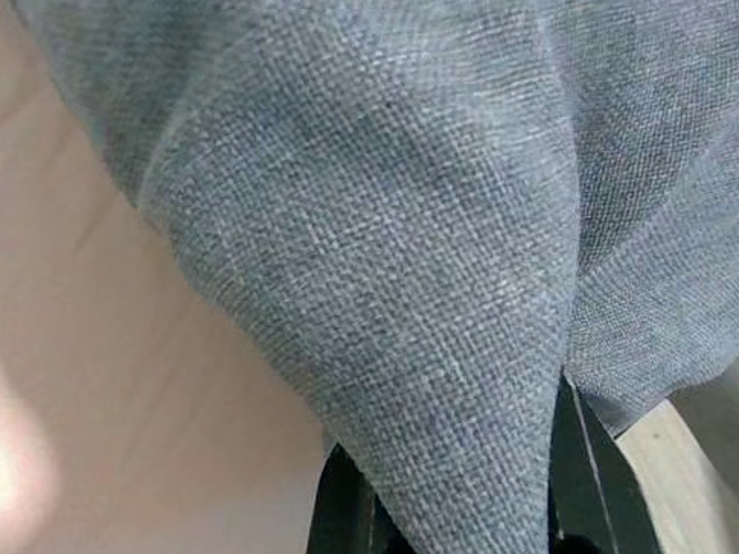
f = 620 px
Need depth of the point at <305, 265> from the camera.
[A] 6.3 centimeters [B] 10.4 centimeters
[A] 6.3 centimeters
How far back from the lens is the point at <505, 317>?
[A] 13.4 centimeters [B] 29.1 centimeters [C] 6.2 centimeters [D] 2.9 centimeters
[C] 6.2 centimeters
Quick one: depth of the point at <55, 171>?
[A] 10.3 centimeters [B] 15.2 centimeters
[B] 15.2 centimeters
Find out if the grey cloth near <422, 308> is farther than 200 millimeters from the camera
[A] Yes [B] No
[B] No
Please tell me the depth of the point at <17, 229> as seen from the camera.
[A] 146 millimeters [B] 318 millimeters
[A] 146 millimeters
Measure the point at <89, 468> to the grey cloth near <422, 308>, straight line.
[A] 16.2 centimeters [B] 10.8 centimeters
[B] 10.8 centimeters
